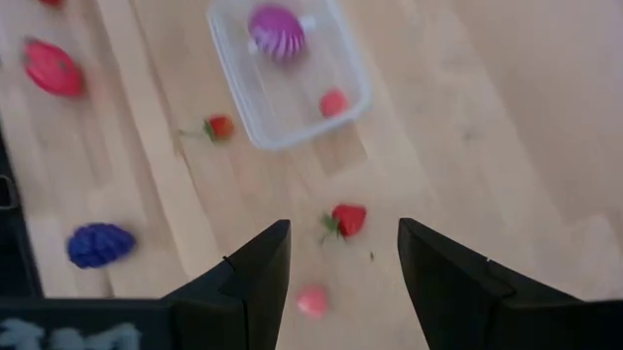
From where the picture was taken, point (523,217) is about 29.8 centimetres away.
From where the picture was taken, point (591,136) is about 29.4 centimetres away.
From where the picture was taken, point (610,285) is about 28.0 centimetres away.
From where the picture was taken, point (589,23) is about 30.3 centimetres away.
From where the picture was taken, point (162,190) is about 36.8 centimetres away.
